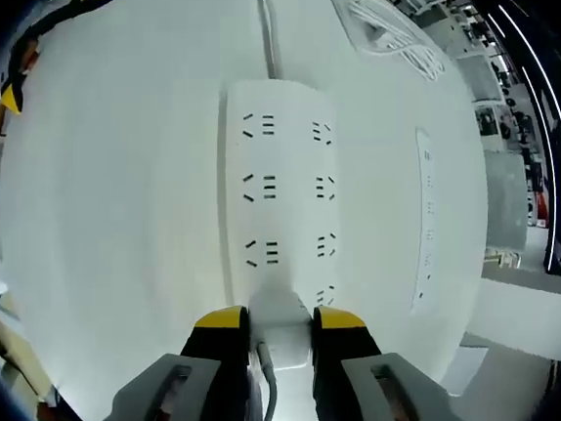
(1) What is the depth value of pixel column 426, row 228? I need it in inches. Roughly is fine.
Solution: 11 in, roughly.
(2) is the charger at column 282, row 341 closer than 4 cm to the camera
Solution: no
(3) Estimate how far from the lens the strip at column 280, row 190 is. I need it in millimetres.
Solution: It's 148 mm away.
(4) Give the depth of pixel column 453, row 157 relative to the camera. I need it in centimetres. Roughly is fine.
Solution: Close to 32 cm.
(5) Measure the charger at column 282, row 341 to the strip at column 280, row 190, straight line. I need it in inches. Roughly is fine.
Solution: Looks like 4 in.
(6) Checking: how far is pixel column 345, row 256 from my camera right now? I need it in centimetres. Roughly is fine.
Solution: Pixel column 345, row 256 sits about 21 cm away.
